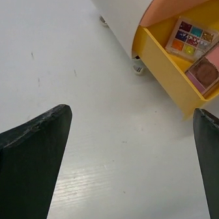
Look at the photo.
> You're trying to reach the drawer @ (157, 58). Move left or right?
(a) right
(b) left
a
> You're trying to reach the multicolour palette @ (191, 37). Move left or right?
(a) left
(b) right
b
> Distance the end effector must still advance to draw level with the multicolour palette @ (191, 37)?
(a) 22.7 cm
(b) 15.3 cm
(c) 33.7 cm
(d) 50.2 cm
a
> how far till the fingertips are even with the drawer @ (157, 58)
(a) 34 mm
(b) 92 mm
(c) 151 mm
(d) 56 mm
c
